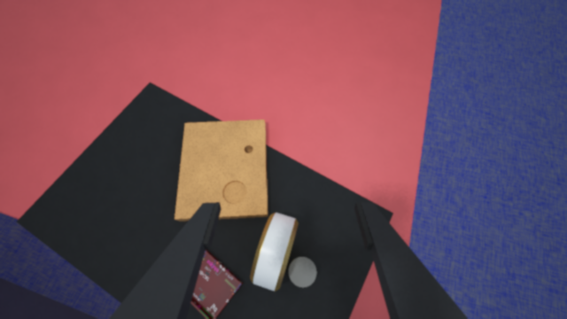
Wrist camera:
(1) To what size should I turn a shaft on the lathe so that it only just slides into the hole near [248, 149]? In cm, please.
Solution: 1.3 cm
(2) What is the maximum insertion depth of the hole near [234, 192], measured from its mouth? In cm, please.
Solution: 0.5 cm
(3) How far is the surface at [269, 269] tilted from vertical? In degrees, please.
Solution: 60°
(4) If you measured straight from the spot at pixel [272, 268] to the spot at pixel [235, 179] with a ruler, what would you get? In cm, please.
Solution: 14.4 cm
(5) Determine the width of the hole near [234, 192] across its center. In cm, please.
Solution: 3.4 cm
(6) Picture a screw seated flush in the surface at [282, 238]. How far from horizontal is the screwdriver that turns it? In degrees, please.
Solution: 73°
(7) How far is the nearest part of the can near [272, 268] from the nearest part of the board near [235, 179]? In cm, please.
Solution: 1.2 cm
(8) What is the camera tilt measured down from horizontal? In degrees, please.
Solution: 68°
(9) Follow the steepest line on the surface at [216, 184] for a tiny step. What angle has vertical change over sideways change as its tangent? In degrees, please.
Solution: 0°
